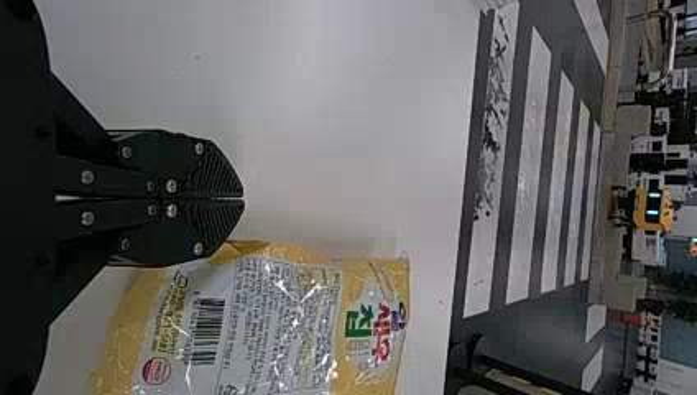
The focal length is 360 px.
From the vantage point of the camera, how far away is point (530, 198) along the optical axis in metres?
3.040

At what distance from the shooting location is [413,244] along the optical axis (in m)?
0.411

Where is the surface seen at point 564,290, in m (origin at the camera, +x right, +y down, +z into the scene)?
(2.486, 1.117, 4.187)

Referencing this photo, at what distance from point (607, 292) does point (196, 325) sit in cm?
651.9

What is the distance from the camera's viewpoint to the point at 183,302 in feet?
0.598

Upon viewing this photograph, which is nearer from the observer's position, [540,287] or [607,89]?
[540,287]

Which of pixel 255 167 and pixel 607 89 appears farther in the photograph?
pixel 607 89

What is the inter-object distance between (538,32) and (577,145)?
1842 mm

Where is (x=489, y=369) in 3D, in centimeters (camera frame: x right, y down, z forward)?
(93.7, 120.6, 246.4)

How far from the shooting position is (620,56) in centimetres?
524.3

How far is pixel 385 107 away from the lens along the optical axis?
36.3 centimetres

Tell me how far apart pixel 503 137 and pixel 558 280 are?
7.327 ft

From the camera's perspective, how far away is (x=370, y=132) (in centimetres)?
34.8

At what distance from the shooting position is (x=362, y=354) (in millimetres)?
251

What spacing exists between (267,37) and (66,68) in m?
0.128

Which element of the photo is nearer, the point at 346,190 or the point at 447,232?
the point at 346,190

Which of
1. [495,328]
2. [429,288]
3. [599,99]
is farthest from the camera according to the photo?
[599,99]

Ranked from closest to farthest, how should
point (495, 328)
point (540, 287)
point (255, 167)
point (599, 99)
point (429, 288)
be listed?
point (255, 167) → point (429, 288) → point (495, 328) → point (540, 287) → point (599, 99)

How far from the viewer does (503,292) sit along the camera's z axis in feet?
8.920

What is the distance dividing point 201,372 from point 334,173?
0.185 metres

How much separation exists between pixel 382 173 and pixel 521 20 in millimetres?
2922

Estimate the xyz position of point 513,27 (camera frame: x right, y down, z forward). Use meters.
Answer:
(1.148, -1.215, 2.552)

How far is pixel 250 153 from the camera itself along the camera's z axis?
256 millimetres
